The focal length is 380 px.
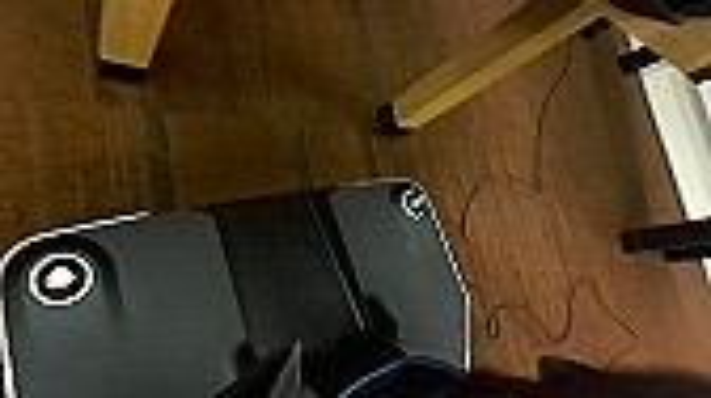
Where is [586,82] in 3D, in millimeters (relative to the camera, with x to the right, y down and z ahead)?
(1395, -708, 2317)

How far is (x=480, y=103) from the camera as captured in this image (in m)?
1.527

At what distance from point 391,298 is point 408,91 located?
0.616 m

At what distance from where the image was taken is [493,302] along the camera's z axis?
126.5cm

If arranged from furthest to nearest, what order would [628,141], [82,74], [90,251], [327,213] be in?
[628,141] → [82,74] → [327,213] → [90,251]

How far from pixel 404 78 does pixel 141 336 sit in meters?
1.087

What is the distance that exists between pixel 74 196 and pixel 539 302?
1446 mm

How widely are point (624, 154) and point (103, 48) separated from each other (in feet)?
8.957

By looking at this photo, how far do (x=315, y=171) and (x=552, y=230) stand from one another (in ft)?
3.758

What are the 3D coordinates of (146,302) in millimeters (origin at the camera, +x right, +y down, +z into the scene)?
(-242, 120, 446)

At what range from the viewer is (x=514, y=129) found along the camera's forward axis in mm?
1635

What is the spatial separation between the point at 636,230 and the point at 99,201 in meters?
2.328

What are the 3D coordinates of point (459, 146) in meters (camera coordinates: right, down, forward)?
(0.371, -0.191, 1.368)

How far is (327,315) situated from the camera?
0.585m

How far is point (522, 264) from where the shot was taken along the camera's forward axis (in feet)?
4.660

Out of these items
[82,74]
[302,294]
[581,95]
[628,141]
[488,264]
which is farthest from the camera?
[628,141]

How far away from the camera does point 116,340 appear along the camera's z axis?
420 millimetres

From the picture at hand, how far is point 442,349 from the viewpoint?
653 mm

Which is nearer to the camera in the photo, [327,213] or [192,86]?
[327,213]

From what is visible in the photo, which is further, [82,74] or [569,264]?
[569,264]

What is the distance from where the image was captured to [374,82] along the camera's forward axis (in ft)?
3.887

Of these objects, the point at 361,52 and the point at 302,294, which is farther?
the point at 361,52

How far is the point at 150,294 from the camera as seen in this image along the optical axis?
450 millimetres
